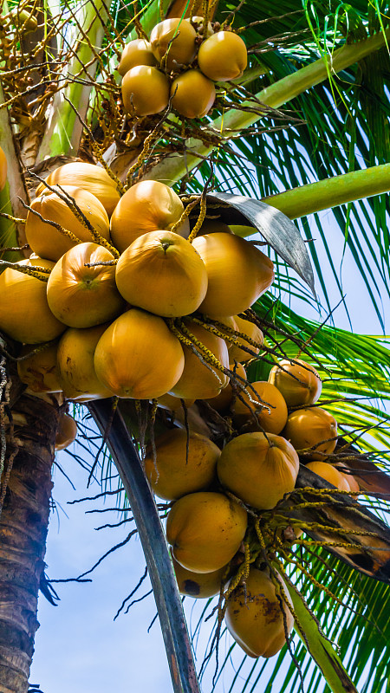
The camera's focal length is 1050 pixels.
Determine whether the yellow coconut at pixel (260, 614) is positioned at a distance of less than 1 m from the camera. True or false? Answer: false
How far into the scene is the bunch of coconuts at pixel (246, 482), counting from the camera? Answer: approximately 2.51 m
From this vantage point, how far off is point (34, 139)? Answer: approximately 2.86 m
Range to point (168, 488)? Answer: approximately 2.60 m
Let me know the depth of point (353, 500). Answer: approximately 2.54 m
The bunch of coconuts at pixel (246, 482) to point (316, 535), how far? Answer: approximately 0.22 m
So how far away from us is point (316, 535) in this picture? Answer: approximately 2.54 m
